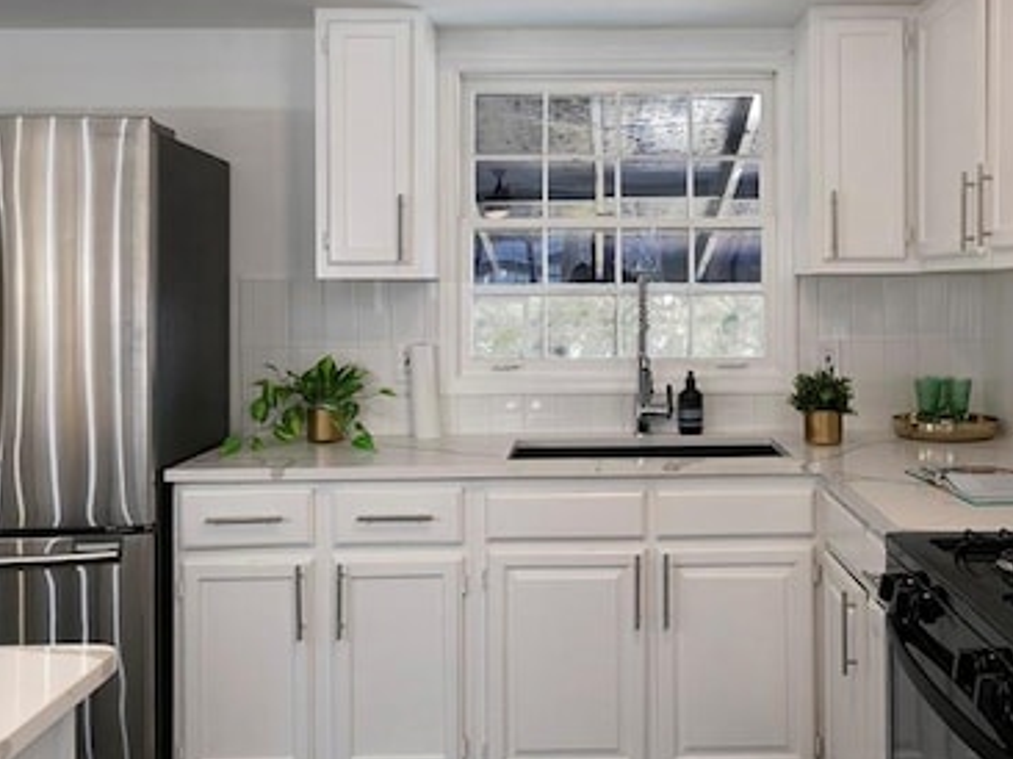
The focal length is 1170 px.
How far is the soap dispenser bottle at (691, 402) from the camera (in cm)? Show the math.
Endpoints: (690, 369), (690, 435)
Physical size ≈ 20.1 cm
Size in the image = 435 − 369 = 66 px
Distance = focal length × physical size / size in the image = 1170 × 20.1 / 66 = 356.3 cm
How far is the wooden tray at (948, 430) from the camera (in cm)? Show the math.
Endpoints: (893, 428), (1003, 429)
Physical size ≈ 31.8 cm
Size in the image = √((1003 − 893)² + (429 − 428)²) = 110 px
Distance = focal length × physical size / size in the image = 1170 × 31.8 / 110 = 338.2 cm
